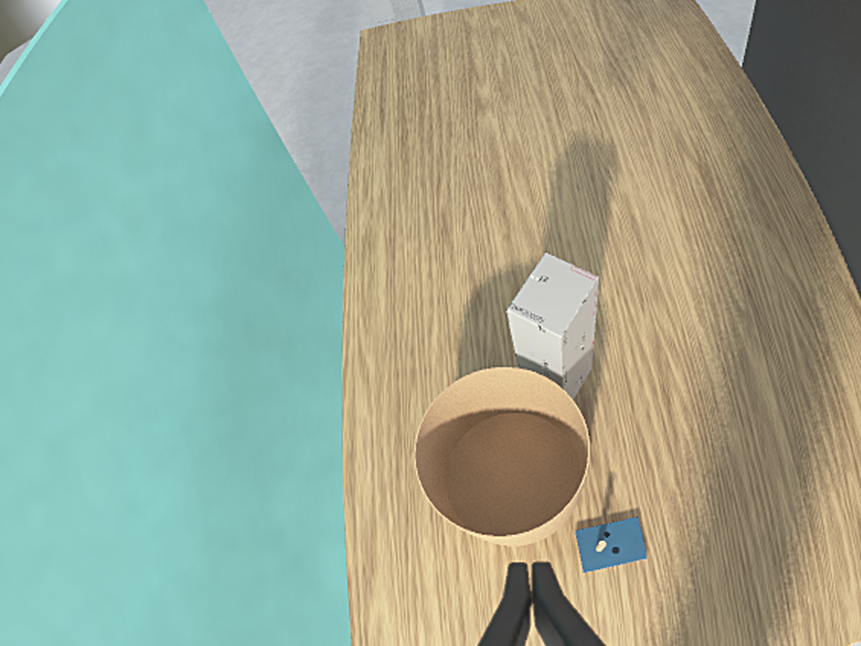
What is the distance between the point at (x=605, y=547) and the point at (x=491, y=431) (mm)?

158

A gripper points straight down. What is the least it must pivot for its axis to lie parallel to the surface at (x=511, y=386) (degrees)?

1

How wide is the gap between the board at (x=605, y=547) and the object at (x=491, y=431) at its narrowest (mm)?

12

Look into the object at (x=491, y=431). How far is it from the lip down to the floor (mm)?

109

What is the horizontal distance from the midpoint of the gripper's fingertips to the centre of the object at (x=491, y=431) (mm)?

112

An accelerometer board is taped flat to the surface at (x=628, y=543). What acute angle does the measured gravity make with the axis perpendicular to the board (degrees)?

1

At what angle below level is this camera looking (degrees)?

60

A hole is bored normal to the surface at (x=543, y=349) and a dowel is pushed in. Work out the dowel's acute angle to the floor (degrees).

0

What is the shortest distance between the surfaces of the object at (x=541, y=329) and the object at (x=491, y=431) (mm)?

10

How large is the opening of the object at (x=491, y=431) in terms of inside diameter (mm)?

135

